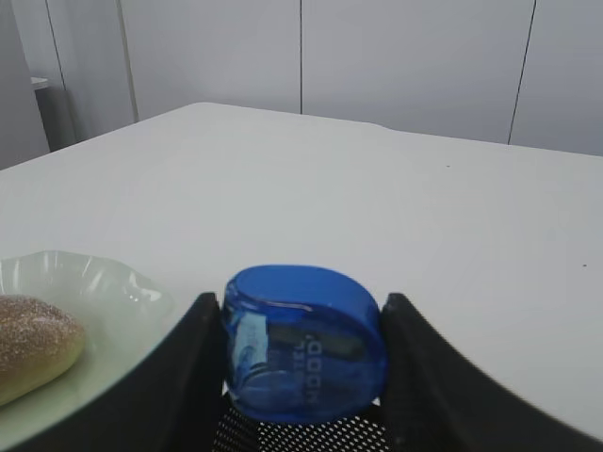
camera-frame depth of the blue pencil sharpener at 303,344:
4.1 inches
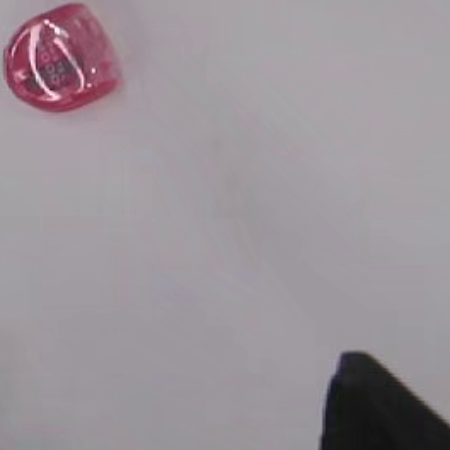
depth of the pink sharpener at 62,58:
12.5 inches
